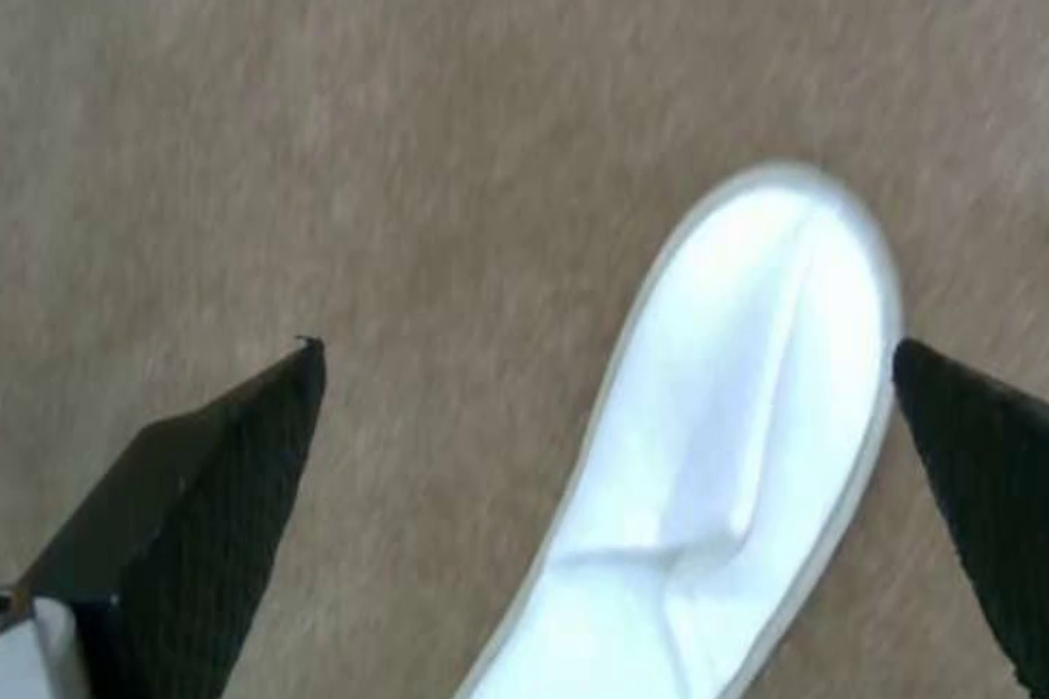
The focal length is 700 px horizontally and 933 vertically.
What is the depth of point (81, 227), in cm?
54.2
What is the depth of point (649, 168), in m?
0.400
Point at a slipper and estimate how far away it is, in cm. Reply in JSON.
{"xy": [701, 500], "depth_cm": 33.1}
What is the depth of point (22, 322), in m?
0.542
